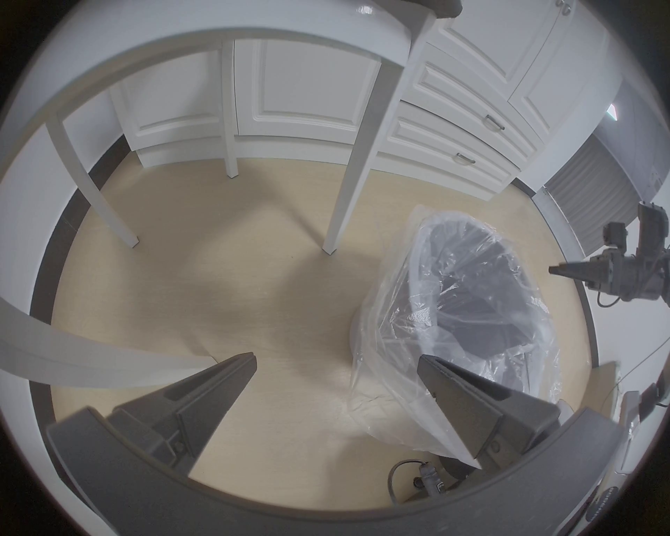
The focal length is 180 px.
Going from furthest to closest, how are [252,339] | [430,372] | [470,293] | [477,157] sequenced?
[477,157] > [252,339] > [470,293] > [430,372]

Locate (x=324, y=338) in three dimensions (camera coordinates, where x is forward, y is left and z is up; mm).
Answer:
(322, 20, -130)

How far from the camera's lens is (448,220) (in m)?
0.170

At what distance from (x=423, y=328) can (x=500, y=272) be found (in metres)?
0.184

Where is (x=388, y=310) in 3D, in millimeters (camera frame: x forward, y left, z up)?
(131, -41, -32)

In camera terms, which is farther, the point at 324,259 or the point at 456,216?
the point at 324,259

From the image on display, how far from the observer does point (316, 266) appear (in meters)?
0.385

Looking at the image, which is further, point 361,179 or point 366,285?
point 366,285

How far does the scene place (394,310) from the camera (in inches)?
5.02

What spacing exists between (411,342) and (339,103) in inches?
22.30

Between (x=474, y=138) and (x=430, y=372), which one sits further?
(x=474, y=138)

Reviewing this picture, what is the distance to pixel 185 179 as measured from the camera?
16.26 inches

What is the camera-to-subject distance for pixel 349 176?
236mm

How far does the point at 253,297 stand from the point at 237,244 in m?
0.131

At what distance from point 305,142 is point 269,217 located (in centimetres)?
28.6

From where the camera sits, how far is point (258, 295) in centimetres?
33.0

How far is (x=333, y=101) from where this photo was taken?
376mm

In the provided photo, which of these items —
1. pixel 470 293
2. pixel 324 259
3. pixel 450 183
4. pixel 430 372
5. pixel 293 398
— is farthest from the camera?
pixel 450 183

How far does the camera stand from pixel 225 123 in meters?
0.306

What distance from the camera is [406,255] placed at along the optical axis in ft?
0.468

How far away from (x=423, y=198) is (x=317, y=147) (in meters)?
0.416

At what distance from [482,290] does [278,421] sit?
0.373m

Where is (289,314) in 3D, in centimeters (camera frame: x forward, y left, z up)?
(32.7, 8.6, -8.7)
